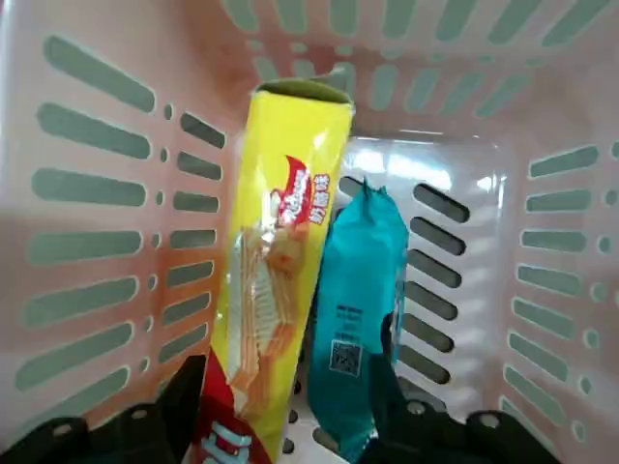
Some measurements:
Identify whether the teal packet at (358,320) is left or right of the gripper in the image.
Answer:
The side of the gripper that the teal packet at (358,320) is on is the right.
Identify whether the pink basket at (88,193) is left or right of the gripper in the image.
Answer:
The side of the gripper that the pink basket is on is the left.
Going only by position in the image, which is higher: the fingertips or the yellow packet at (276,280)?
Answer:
The yellow packet at (276,280) is higher in the image.
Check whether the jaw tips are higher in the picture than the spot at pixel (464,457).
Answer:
Yes.
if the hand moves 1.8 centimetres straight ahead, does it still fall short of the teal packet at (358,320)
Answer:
no
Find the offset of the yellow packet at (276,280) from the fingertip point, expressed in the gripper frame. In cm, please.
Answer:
Relative to the jaws and in their own frame, the yellow packet at (276,280) is 0.2 centimetres to the left, 4.4 centimetres up and 3.5 centimetres back.
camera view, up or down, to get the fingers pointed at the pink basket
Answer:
To point straight at the pink basket, the robot's hand shifts in its camera picture up.
